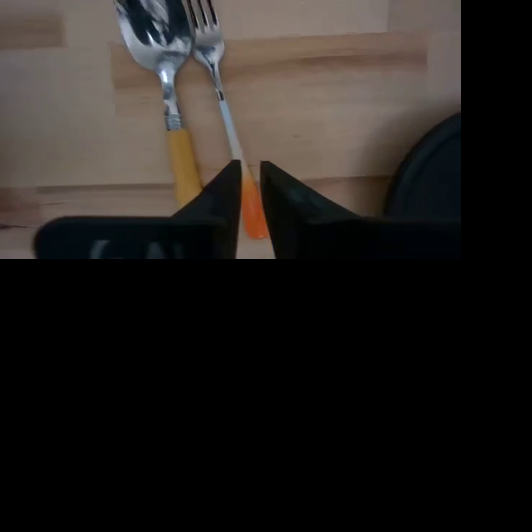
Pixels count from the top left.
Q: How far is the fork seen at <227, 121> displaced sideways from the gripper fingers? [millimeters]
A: Estimate: 13 mm to the left.
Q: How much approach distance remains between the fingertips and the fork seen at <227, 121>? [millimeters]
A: About 43 mm.
